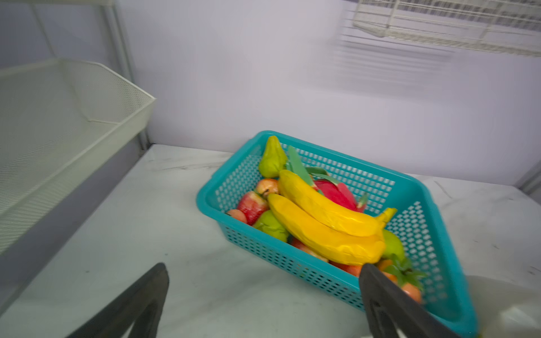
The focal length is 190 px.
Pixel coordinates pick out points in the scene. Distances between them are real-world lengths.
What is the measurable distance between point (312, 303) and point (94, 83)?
1.537 feet

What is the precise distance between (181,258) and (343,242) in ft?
0.839

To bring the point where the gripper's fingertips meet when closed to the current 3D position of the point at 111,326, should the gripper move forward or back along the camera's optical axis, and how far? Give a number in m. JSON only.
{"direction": "back", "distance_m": 0.033}

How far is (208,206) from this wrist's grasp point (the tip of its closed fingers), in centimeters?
18.9

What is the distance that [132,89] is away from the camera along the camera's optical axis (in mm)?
309

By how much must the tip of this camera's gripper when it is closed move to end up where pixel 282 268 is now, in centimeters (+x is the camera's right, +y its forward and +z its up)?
(2.8, 21.5, -10.3)

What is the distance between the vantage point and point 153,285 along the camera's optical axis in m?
0.083

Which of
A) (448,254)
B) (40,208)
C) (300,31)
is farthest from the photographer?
(300,31)

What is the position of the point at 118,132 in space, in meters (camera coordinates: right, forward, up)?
(-0.197, 0.254, 0.043)

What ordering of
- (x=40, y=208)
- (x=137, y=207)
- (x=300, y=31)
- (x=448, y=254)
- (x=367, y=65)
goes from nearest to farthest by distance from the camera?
(x=40, y=208)
(x=448, y=254)
(x=137, y=207)
(x=300, y=31)
(x=367, y=65)

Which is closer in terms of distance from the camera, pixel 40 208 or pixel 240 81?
pixel 40 208

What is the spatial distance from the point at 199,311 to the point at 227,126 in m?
0.402

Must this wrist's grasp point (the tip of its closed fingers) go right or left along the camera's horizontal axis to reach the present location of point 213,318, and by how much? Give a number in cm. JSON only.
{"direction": "left", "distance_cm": 7.1}

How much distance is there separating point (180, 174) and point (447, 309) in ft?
1.649

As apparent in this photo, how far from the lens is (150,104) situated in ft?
1.010

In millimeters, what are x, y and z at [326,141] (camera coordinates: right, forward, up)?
(176, 552, 68)

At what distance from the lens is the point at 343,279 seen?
21.1 cm

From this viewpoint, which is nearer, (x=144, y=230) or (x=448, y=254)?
(x=448, y=254)

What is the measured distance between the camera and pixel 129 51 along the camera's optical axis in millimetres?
439

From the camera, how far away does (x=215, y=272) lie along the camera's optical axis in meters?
0.304

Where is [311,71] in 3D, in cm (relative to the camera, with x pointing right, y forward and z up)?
(10.9, 45.2, 21.1)

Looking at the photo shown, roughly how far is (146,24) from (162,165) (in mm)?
295

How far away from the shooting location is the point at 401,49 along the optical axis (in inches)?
16.56

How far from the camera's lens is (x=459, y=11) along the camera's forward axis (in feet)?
1.192

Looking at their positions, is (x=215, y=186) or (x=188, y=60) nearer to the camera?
(x=215, y=186)

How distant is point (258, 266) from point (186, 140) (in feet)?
1.332

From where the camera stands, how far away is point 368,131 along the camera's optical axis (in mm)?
531
